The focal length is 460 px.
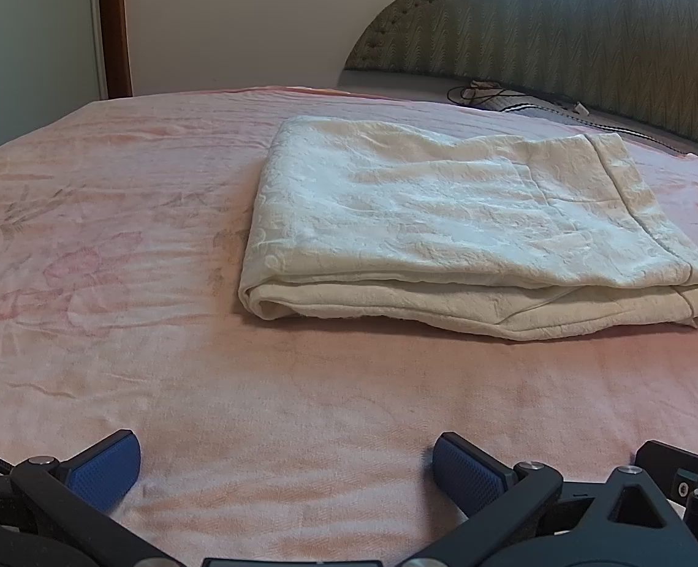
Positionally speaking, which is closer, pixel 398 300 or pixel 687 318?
pixel 398 300

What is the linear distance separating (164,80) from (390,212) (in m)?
1.428

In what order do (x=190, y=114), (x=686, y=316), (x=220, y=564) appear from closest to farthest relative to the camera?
1. (x=220, y=564)
2. (x=686, y=316)
3. (x=190, y=114)

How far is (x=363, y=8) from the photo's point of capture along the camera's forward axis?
123.3cm

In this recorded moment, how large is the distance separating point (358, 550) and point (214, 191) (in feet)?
0.880

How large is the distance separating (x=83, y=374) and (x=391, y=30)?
54.42 inches

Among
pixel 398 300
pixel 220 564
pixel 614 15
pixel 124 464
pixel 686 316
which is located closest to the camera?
pixel 220 564

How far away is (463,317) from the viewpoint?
19.7 cm

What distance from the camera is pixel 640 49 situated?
118.3cm

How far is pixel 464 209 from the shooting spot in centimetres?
25.7

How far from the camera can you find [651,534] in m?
0.060

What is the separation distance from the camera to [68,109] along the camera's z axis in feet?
3.566

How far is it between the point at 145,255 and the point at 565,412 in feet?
0.745

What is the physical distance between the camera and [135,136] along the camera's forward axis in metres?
0.439

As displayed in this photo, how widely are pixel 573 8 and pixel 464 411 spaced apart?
1533 mm

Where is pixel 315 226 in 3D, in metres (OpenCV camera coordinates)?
(-0.016, -0.027, 0.217)

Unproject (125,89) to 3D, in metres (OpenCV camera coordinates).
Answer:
(-0.720, -0.672, 1.308)

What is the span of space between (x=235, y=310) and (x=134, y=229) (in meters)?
0.111

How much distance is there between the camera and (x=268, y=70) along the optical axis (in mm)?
1342

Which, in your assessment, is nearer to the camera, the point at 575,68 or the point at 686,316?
the point at 686,316

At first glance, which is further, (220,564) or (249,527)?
(249,527)

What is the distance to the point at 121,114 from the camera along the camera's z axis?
0.523 m

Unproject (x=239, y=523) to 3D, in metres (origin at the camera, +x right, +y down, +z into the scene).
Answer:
(-0.031, 0.070, 0.119)
